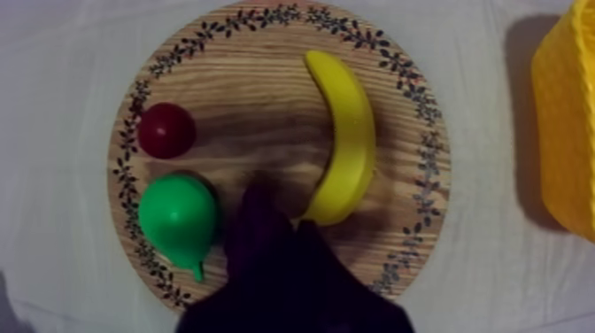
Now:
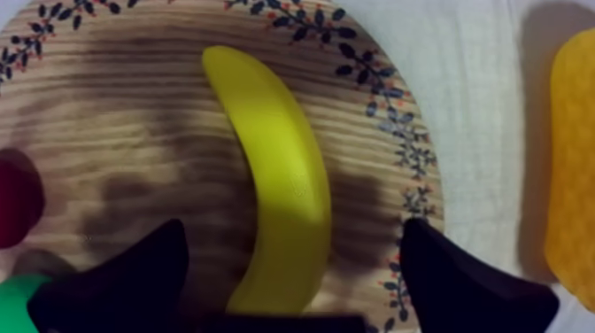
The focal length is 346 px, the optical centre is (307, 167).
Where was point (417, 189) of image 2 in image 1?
[430, 132]
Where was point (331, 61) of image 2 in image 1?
[376, 59]
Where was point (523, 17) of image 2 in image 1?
[507, 30]
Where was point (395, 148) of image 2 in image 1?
[414, 107]
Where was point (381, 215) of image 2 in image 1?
[407, 147]
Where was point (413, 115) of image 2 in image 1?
[425, 88]
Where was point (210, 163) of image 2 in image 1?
[307, 114]
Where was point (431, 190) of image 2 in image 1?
[439, 134]
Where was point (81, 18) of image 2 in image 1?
[231, 31]
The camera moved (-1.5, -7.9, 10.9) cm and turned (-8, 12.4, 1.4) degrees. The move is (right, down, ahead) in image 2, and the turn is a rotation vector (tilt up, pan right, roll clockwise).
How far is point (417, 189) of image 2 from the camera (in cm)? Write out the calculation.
In image 1: (430, 132)
Lens distortion: too large to triangulate
Estimated depth ≈ 16.8 cm
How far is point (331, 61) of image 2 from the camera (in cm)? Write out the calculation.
In image 1: (376, 59)
Lens distortion: too large to triangulate
Estimated depth ≈ 15.5 cm
